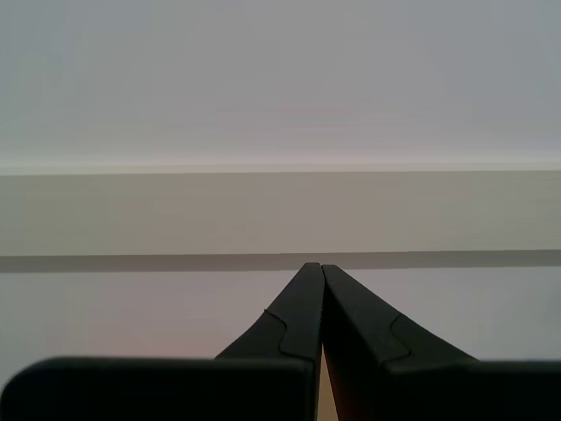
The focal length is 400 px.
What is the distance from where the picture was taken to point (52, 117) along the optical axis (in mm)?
274

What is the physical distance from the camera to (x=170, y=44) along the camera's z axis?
9.94 inches

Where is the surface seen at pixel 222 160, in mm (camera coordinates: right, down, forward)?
(-40, -35, 275)

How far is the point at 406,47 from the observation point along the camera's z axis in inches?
9.53

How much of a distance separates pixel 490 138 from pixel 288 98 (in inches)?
5.25

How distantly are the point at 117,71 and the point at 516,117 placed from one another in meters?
0.261

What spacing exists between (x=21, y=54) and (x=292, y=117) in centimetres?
18.9

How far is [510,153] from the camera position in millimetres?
256

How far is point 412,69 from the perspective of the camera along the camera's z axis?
24.6 centimetres

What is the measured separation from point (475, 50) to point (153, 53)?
203mm

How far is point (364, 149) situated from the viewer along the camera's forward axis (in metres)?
0.263

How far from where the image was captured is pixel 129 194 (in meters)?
0.278

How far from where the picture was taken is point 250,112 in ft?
0.860

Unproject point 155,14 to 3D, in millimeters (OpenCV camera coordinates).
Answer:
(-79, -124, 248)

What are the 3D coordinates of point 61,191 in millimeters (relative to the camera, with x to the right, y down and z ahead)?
(-157, -14, 282)

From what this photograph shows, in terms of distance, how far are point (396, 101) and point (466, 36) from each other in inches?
2.15

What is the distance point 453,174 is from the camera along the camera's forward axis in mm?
261

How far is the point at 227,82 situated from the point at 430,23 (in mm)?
130
